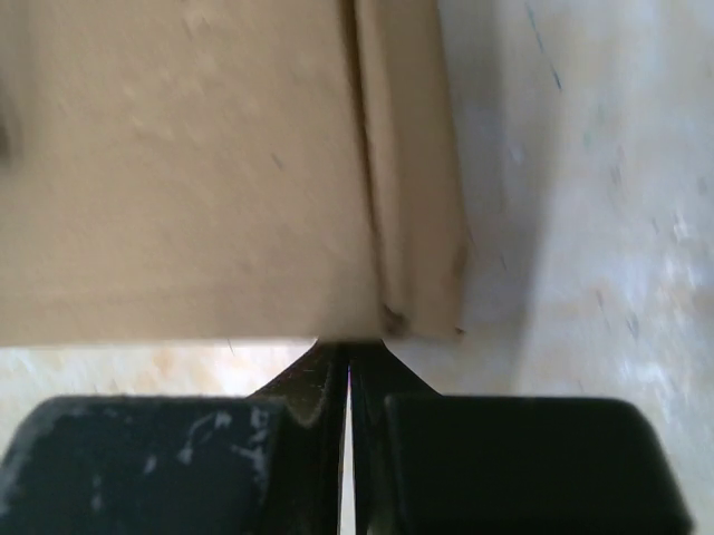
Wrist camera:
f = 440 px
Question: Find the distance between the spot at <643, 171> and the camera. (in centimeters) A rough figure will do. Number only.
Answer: 11

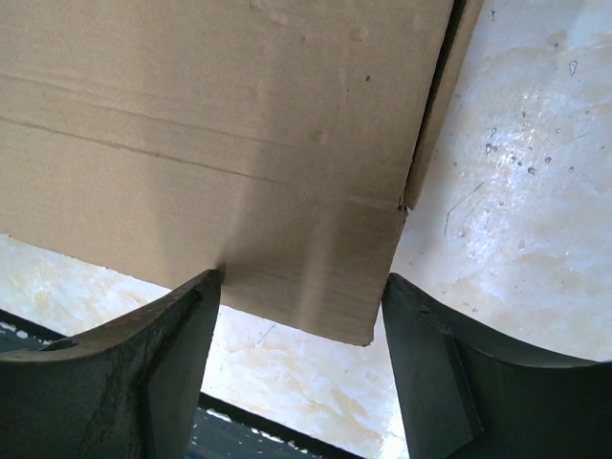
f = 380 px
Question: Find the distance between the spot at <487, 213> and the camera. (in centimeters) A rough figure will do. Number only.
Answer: 18

